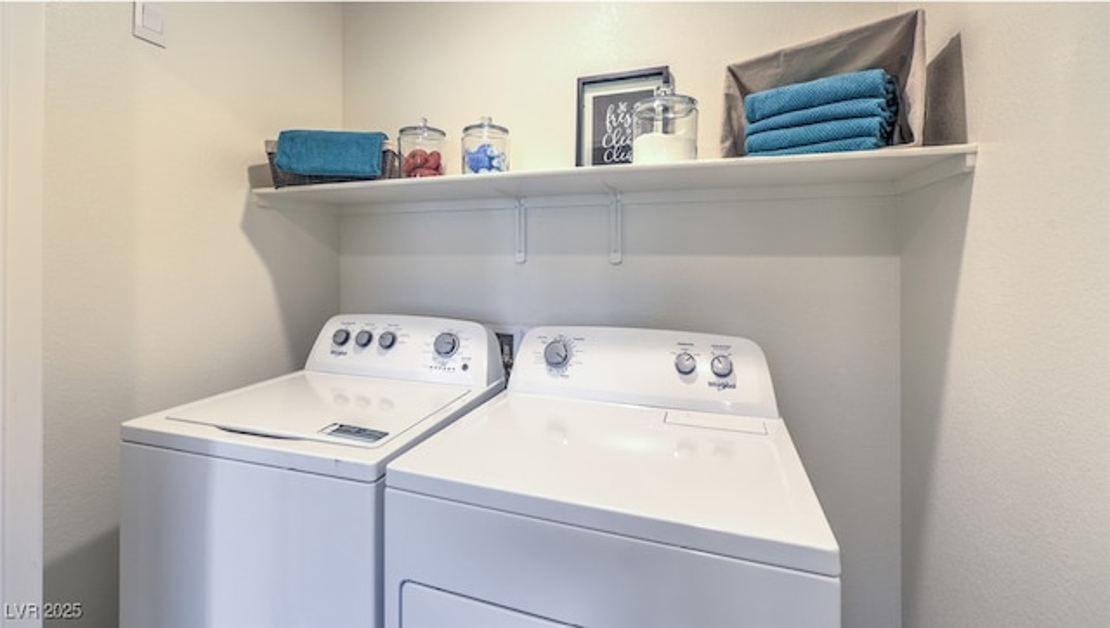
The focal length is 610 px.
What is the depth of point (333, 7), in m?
1.993
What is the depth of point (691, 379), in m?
1.412
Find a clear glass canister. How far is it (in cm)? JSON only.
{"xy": [665, 129], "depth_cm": 150.8}
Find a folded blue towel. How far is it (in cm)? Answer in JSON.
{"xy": [819, 92], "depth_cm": 127.7}
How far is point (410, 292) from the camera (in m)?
1.964
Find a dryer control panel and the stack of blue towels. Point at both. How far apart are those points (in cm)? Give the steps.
Dryer control panel: pixel (647, 368), depth ≈ 144.5 cm
Stack of blue towels: pixel (822, 115), depth ≈ 127.6 cm
Offset in the image plane ≈ 64.5 cm
Depth offset = 144.5 - 127.6 = 16.9 cm
Total distance = √(offset in the image plane² + depth offset²) = √(64.5² + 16.9²) = 66.7 cm
